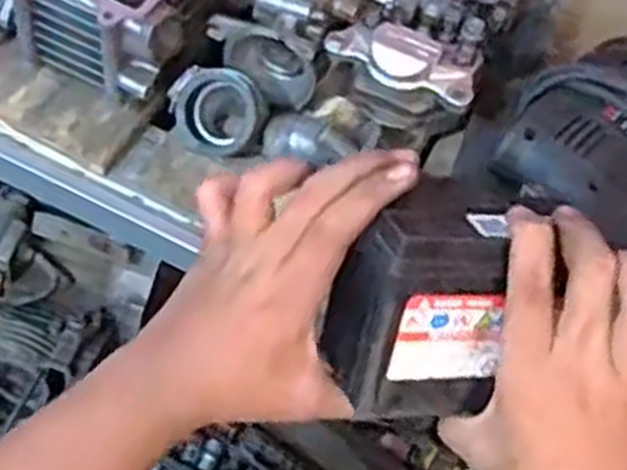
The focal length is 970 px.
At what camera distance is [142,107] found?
64.1cm

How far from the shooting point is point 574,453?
1.398 ft

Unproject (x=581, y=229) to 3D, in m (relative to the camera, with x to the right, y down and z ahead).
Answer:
(0.123, -0.002, 0.453)

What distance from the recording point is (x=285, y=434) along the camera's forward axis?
1.168 metres

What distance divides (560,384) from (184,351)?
0.591 ft

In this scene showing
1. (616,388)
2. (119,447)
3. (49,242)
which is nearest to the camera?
(616,388)

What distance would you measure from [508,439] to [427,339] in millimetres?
60

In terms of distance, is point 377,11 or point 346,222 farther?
point 377,11

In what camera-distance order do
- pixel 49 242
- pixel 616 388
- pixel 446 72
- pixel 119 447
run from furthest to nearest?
1. pixel 49 242
2. pixel 446 72
3. pixel 119 447
4. pixel 616 388

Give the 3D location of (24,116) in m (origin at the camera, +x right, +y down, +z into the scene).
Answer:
(-0.188, -0.077, 0.633)

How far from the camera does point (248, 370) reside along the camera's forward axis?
1.570 ft

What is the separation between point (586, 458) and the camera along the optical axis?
42.3 centimetres

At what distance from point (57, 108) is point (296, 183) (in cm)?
23.5

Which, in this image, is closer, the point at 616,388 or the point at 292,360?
the point at 616,388

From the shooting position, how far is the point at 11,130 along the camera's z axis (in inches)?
25.03

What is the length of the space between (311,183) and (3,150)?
0.883ft

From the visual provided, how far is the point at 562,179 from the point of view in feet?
1.861

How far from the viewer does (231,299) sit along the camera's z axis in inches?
18.82

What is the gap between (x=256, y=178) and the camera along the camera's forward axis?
1.586 ft

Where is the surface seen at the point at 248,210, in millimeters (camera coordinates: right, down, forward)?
(-33, -12, 486)

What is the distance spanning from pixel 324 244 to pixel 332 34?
20.3 centimetres

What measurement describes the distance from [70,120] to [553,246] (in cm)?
33.7
